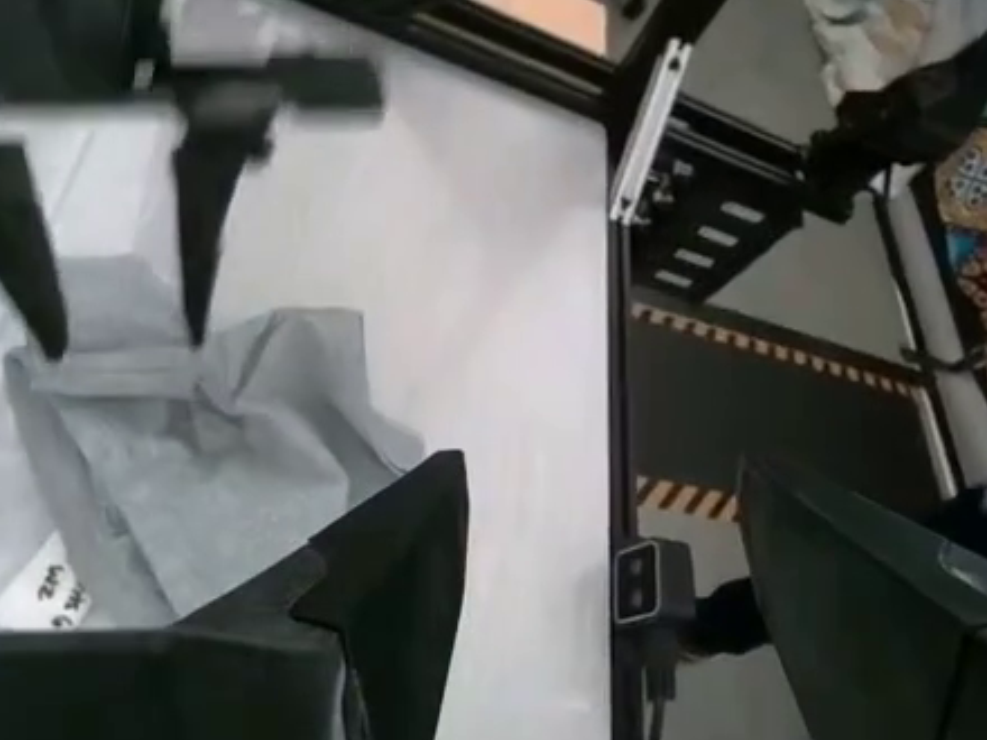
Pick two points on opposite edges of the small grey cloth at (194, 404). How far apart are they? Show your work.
Actual size ~ 18.6 cm
Endpoints: (38, 479), (360, 325)
Size in pixels = sqrt((360 - 38)**2 + (479 - 325)**2) = 357 px
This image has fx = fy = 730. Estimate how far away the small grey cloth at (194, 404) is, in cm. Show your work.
Depth = focal length * actual size / size in pixels = 730 * 18.6 / 357 = 38.0 cm
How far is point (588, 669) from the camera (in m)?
0.420
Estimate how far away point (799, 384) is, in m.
1.784
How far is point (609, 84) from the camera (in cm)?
66.8
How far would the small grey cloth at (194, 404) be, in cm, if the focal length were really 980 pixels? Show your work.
Depth = focal length * actual size / size in pixels = 980 * 18.6 / 357 = 51.1 cm
